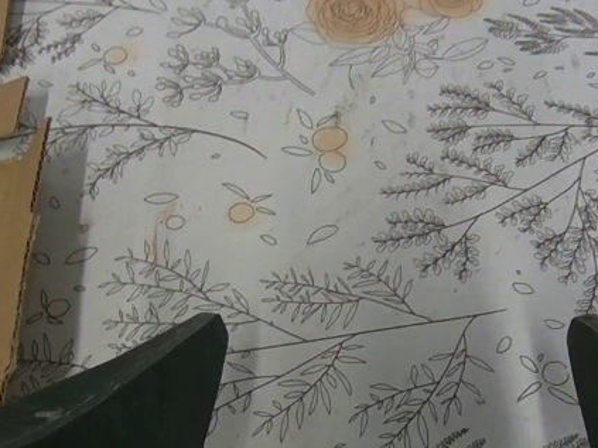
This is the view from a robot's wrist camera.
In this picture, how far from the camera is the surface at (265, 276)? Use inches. 8.0 inches, roughly.
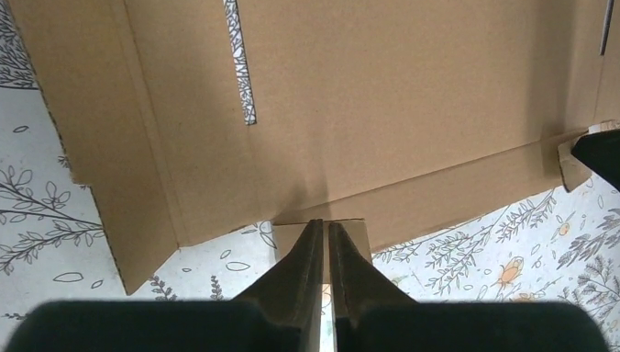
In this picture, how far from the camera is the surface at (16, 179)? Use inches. 5.1 inches, roughly.
